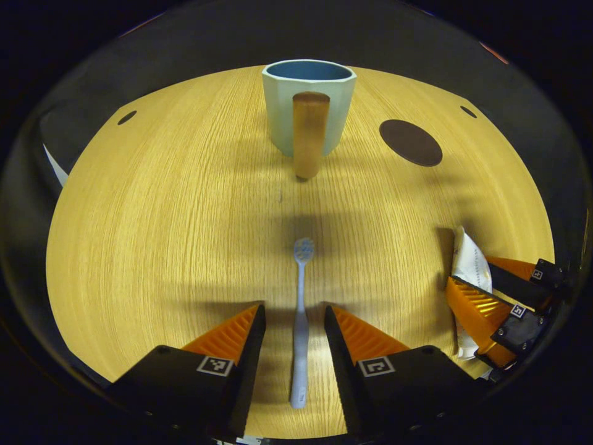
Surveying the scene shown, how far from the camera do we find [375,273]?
17.2 centimetres

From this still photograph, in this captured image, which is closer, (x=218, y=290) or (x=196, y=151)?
(x=218, y=290)

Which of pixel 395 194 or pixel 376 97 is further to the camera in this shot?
pixel 376 97

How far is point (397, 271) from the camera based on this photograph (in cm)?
17.3

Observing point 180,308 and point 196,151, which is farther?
point 196,151

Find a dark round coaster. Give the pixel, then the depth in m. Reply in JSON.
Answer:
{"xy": [411, 141], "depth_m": 0.247}

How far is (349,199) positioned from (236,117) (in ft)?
0.741

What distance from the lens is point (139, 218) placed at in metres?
0.195

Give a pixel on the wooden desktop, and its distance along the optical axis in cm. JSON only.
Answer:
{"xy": [159, 248], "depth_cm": 18.1}

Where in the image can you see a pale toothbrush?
(301,309)

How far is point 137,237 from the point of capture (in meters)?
0.186

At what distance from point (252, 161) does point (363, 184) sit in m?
0.132

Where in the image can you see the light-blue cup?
[307, 99]

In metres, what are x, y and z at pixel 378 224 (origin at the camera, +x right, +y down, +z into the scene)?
(0.084, 0.001, 0.191)

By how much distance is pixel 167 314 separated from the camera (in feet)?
0.505

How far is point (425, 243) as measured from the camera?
185mm

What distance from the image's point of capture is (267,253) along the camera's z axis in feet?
0.593

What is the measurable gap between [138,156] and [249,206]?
10.02 inches

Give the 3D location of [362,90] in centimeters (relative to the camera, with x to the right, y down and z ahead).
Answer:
(14.0, -31.5, 30.9)

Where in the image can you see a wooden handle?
(310, 133)

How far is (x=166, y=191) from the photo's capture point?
0.681 ft

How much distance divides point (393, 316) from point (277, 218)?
0.531 ft
